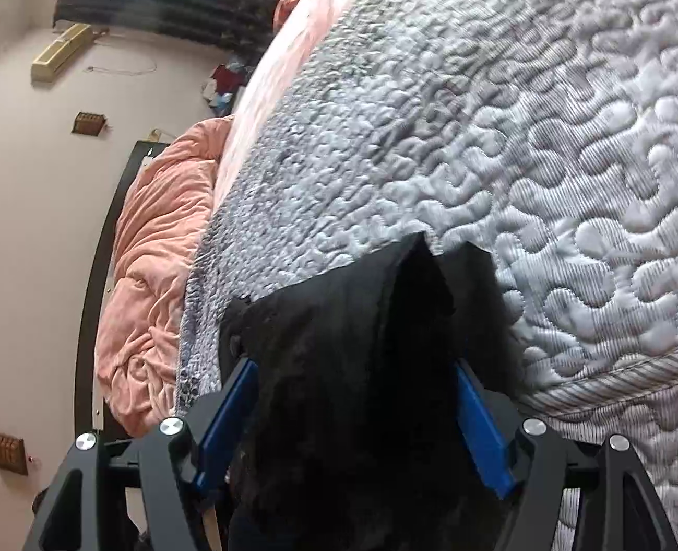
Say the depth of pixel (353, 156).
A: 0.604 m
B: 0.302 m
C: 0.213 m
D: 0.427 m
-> B: 0.302 m
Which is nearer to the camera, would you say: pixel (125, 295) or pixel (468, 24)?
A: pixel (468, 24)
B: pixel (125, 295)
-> A: pixel (468, 24)
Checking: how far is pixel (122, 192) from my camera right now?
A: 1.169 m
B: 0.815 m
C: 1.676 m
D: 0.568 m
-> C: 1.676 m
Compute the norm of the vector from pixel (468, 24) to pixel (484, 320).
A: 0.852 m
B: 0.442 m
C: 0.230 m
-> C: 0.230 m
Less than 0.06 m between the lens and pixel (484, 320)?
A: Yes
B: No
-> B: No
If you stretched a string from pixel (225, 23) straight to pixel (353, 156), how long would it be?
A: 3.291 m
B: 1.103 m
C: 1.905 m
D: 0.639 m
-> A: 3.291 m
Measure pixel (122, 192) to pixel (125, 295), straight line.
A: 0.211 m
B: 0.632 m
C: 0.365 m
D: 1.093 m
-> D: 1.093 m
